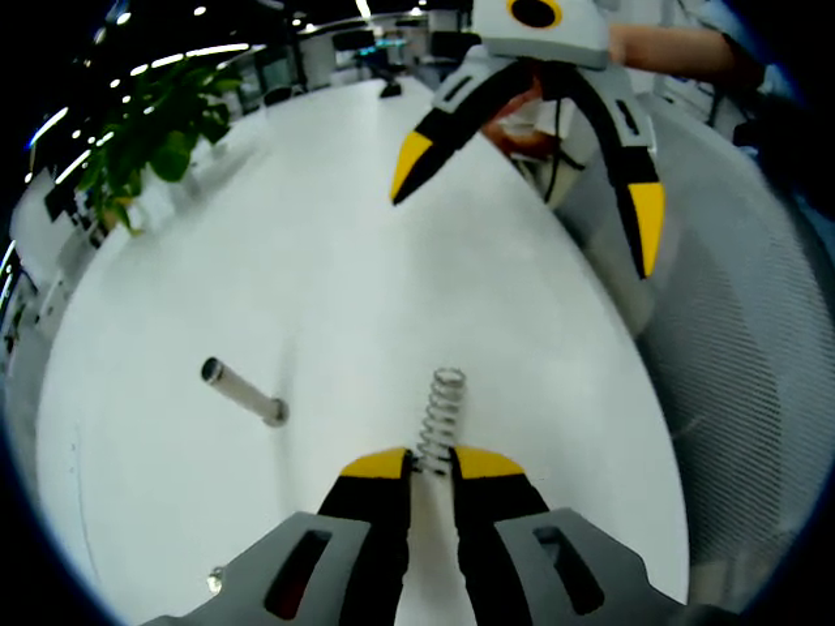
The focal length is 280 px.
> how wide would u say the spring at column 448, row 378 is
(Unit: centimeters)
~1.5 cm
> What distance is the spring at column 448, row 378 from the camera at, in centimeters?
~14.1 cm
